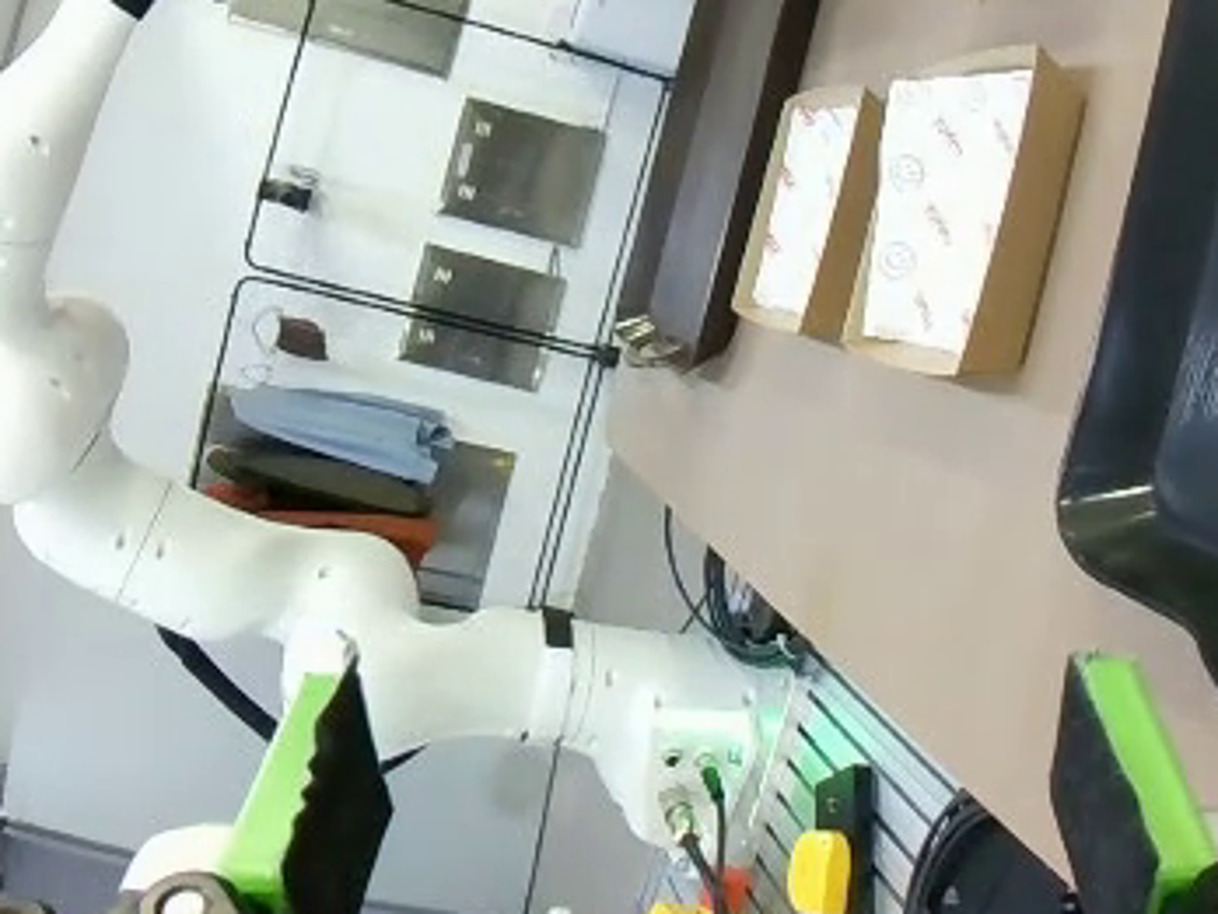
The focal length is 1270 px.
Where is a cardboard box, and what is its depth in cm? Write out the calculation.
Position in the image: (810, 222)
Edge pixels: (783, 331), (844, 90)
Size in the image = √((844 − 783)² + (331 − 90)²) = 249 px
Actual size ≈ 14.5 cm
Distance = focal length × actual size / size in the image = 1270 × 14.5 / 249 = 74.0 cm
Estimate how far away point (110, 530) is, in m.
0.861
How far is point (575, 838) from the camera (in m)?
3.915
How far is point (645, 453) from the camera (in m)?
1.027
